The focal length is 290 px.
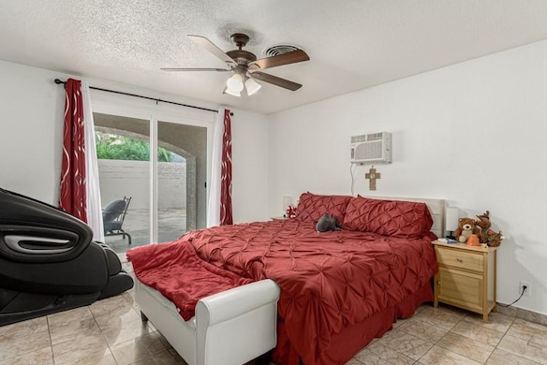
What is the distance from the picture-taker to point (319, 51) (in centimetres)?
277

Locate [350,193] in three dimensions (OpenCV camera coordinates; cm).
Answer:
(107, 15, 405)

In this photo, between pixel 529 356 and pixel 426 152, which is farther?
pixel 426 152

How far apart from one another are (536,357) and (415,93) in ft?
8.61

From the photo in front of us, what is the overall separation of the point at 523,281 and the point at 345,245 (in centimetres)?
164

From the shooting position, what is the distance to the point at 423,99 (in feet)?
10.8

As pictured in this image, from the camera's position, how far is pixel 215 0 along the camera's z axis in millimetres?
2021

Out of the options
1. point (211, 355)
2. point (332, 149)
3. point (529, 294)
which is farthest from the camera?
point (332, 149)

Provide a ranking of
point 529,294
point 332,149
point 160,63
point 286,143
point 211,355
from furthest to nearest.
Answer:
point 286,143 > point 332,149 > point 160,63 > point 529,294 > point 211,355

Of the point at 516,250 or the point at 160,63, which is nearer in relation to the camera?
the point at 516,250

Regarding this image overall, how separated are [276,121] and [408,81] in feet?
7.89

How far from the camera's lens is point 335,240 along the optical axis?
2746 mm

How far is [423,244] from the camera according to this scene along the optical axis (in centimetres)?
269

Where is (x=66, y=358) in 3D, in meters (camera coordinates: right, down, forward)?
(-1.41, 1.20, 2.02)

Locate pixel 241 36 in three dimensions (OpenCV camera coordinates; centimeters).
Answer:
(-26, -120, 243)

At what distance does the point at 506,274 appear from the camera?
2682mm

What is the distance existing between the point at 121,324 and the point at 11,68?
2.90 m

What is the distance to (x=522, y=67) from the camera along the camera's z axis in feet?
8.57

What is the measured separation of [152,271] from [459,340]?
7.90 ft

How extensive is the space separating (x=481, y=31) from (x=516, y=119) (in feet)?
2.86

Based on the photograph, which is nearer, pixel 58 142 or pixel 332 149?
pixel 58 142

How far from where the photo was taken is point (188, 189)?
4.68 metres

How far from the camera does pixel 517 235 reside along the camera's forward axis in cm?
262
